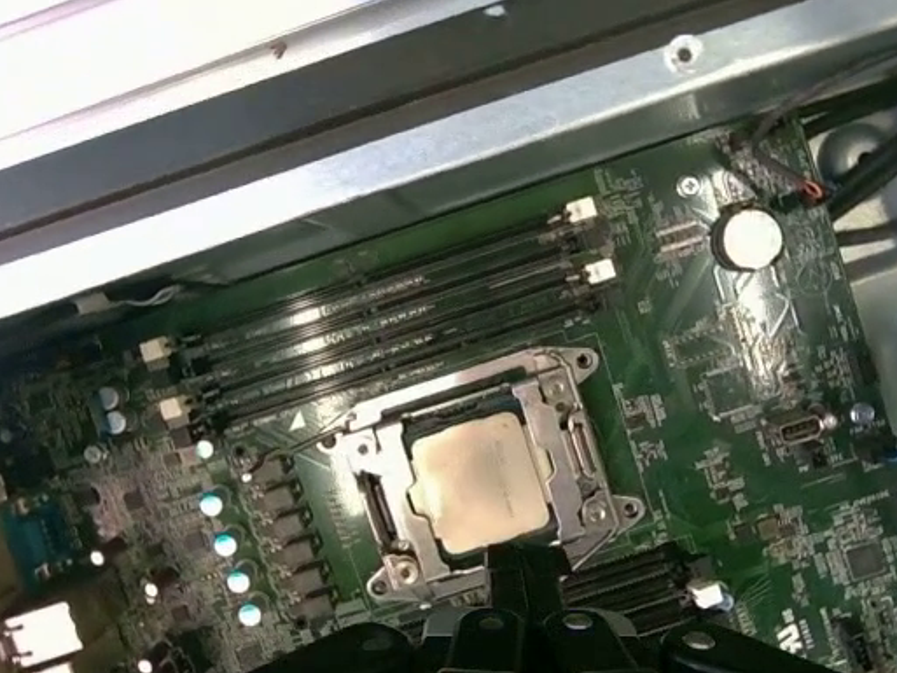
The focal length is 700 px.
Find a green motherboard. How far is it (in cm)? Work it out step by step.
Location: (170, 441)
Edges: (121, 596), (878, 399)
Apparent span = sqrt((878 - 121)**2 + (596 - 399)**2) = 782 px
Physical span ~ 28.4 cm
Distance from the camera = focal length * physical span / apparent span = 700 * 28.4 / 782 = 25.4 cm
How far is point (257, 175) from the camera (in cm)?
9.3
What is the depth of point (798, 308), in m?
0.24
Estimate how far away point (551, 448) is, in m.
0.24
